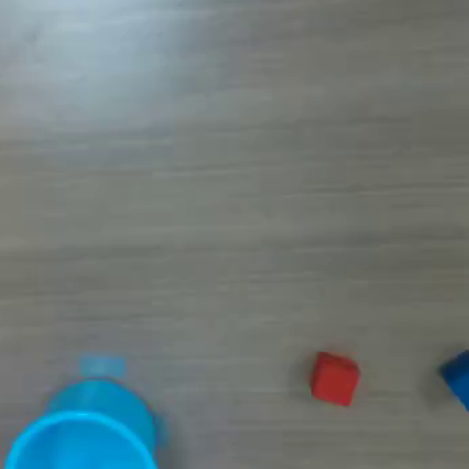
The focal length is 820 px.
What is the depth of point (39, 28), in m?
0.542
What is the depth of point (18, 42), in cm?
54.5
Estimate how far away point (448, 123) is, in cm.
53.3
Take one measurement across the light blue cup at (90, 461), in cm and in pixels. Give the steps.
True size: about 9.5 cm
Edge pixels: (6, 461), (154, 461)
Apparent size = 154 - 6 = 148 px
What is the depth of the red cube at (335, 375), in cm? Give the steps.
True size: about 3.3 cm
Edge pixels: (327, 402), (341, 356)
Apparent size = sqrt((341 - 327)^2 + (402 - 356)^2) = 48 px
Distance from the camera = focal length * true size / apparent size = 820 * 3.3 / 48 = 56.4 cm
